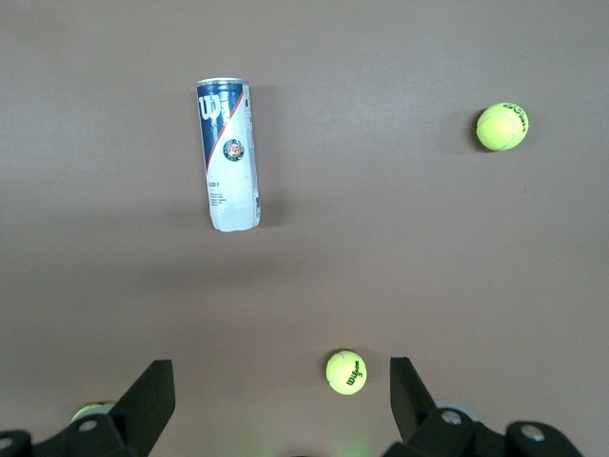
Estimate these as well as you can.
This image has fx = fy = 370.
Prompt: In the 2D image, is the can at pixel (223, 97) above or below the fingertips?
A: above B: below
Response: A

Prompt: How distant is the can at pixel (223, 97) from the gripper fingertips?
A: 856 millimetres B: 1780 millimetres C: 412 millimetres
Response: C

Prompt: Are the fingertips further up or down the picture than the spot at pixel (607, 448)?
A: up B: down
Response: A

